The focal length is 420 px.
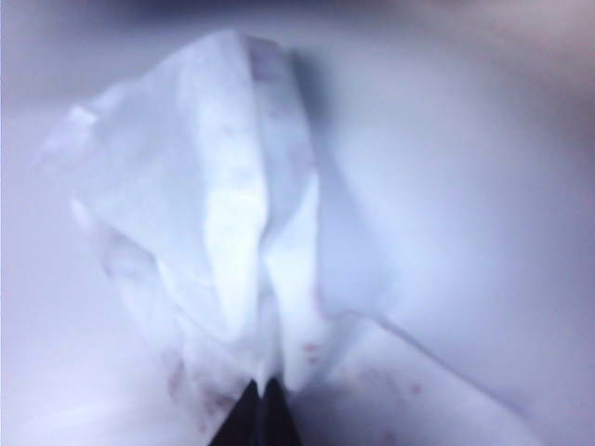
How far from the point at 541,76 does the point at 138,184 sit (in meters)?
0.116

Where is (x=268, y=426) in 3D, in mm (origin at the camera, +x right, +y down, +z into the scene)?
(-7, 39, 81)

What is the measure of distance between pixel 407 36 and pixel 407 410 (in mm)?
101

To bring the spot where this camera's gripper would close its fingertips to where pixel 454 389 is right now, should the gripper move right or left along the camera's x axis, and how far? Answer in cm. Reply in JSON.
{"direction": "right", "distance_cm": 4.6}

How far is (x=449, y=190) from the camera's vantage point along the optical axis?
0.110 m

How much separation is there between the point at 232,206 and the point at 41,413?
0.077m

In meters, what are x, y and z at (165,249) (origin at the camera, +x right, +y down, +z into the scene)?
(-0.039, 0.008, 0.121)

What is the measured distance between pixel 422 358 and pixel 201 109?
0.092 metres

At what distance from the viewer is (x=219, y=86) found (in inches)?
4.95

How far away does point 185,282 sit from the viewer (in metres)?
0.118

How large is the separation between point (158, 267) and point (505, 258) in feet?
0.304

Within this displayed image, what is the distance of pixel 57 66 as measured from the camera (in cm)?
13.4

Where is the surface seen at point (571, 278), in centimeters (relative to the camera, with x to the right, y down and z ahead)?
(6.4, 1.4, 10.2)

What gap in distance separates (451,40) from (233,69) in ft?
0.205

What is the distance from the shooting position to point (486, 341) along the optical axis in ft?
0.334

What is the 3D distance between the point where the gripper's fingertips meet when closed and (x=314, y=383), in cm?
1.9

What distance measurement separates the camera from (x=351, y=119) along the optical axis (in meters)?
0.118

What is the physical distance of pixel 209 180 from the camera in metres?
0.121

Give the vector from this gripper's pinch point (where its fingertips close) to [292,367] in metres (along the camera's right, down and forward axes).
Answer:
(0.006, 0.001, 0.014)

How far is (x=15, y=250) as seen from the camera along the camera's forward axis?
0.415ft

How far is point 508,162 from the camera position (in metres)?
0.110
